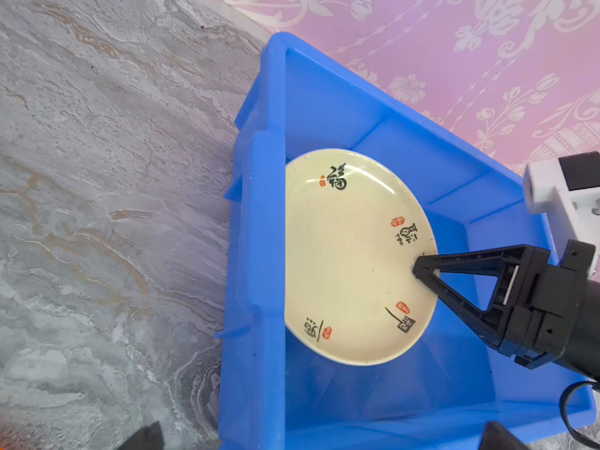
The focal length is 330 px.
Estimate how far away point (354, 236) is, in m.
0.262
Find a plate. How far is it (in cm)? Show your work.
Pixel: (352, 260)
Edges: (360, 365), (361, 154)
Span in the image = √((361 − 360)² + (365 − 154)²) = 211 px
Real span ≈ 15.1 cm
Depth = focal length × real span ÷ span in the image = 330 × 15.1 ÷ 211 = 23.6 cm
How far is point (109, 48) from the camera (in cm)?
24.0
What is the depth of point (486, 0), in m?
0.334
